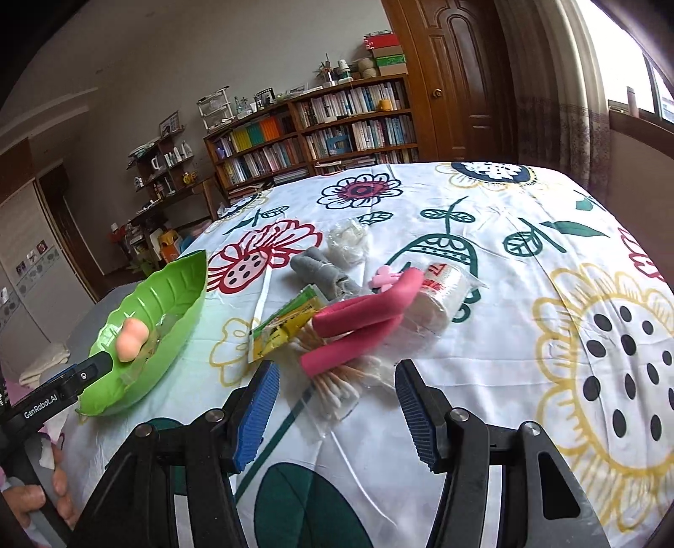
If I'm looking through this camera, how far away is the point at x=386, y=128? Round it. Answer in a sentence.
The point at x=386, y=128 sits 149 centimetres from the camera.

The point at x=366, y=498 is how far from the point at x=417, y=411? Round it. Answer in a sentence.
The distance separating the point at x=417, y=411 and the point at x=366, y=498 is roughly 7 centimetres.

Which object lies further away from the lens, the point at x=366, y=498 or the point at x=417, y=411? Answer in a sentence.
Of the point at x=366, y=498 and the point at x=417, y=411, the one with the larger depth is the point at x=366, y=498.

